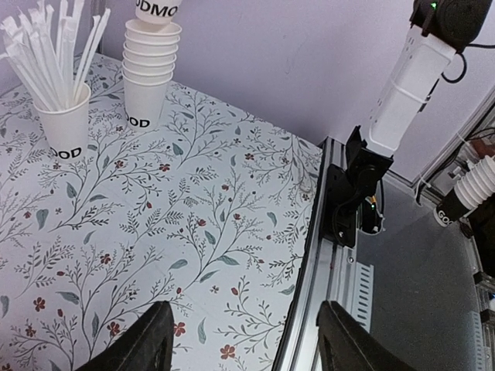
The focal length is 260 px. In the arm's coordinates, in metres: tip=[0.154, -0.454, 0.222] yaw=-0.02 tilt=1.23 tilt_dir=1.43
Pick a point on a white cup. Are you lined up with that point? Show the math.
White cup: at (145, 98)
Going straight down, the gripper lands at: (184, 357)
Gap right in the image ≈ -0.129 m
Gap up in the image ≈ 0.340 m
Image right, in the arm's axes = (cos(yaw), sin(yaw)) = (cos(-0.02), sin(-0.02)) = (1.000, -0.020)
Image up, in the arm's axes = (-sin(yaw), cos(yaw)) = (0.020, 1.000)
Move = gap right · image right + gap up · image up = -0.129 · (1.000, -0.020) + 0.340 · (0.020, 1.000) = (-0.122, 0.343) m
Goal = tip + move = (0.154, -0.454) + (-0.122, 0.343) = (0.032, -0.111) m
Distance to move = √((-0.122)² + 0.343²) = 0.364 m
Lined up (within 0.02 m)? 0.364 ≥ 0.02, so no
